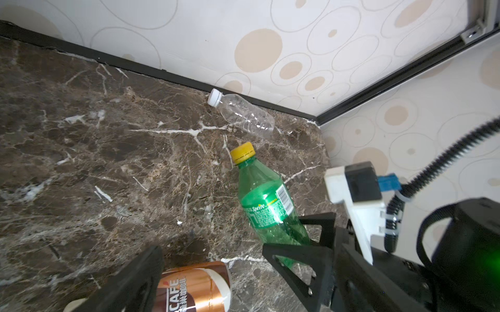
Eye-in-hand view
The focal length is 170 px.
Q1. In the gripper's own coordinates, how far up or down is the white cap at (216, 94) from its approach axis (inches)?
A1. The gripper should go 1.3 inches up.

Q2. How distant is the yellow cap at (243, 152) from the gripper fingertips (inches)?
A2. Around 5.2 inches to the yellow cap at (243, 152).

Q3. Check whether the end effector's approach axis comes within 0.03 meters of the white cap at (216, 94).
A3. Nope

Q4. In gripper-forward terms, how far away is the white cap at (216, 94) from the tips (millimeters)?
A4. 305 millimeters.

